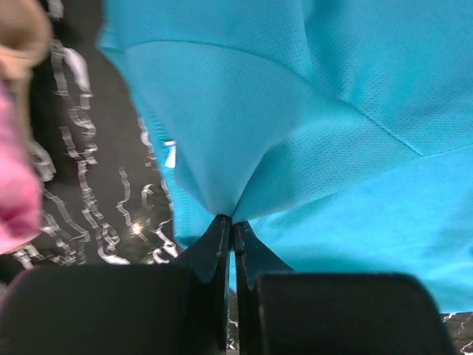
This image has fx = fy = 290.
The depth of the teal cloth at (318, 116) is 16.7 cm.
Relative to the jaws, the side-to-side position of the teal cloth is 4.8 cm right.
